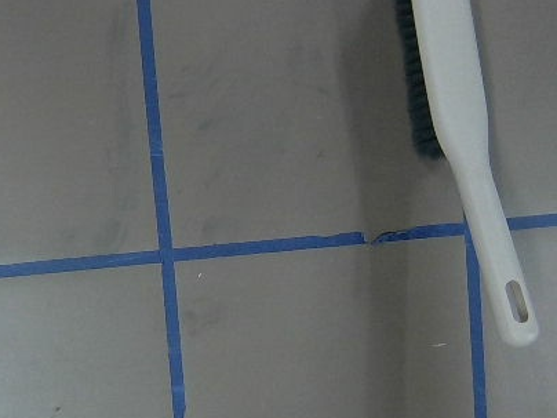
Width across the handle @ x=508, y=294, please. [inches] 1 in
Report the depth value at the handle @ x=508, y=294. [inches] 17 in
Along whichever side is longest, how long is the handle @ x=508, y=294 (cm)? 12 cm
